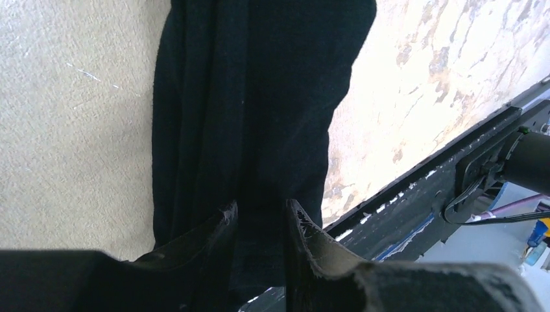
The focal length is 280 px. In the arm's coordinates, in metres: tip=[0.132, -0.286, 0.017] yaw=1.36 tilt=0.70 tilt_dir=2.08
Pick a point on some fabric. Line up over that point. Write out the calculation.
Fabric: at (257, 55)
Going straight down, the gripper lands at: (260, 201)
Gap right in the picture ≈ 0.000 m
Gap up in the picture ≈ 0.075 m
Picture right, in the arm's axes = (cos(yaw), sin(yaw)) = (cos(1.36), sin(1.36)) = (0.209, 0.978)
Picture up, in the arm's axes = (-sin(yaw), cos(yaw)) = (-0.978, 0.209)
Move = gap right × picture right + gap up × picture up = 0.000 × (0.209, 0.978) + 0.075 × (-0.978, 0.209) = (-0.073, 0.016) m
Goal = tip + move = (0.132, -0.286) + (-0.073, 0.016) = (0.059, -0.270) m
Distance to move = √((-0.073)² + 0.016²) = 0.075 m
Lined up before moving (within 0.02 m)? 0.075 ≥ 0.02, so no
